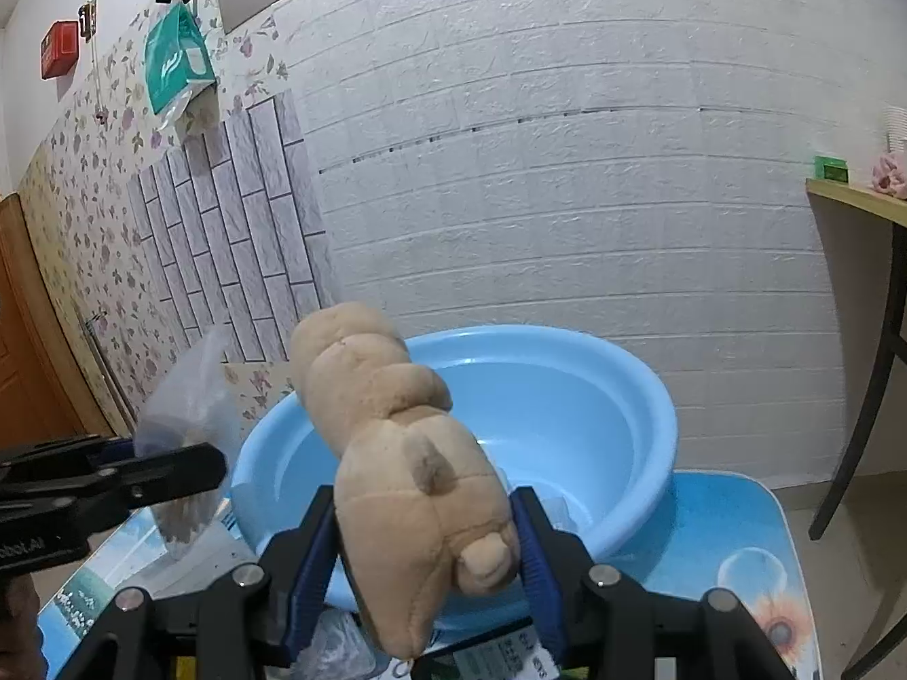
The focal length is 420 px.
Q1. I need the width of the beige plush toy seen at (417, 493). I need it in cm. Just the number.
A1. 3.9

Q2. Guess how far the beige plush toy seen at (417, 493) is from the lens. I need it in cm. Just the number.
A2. 9.4

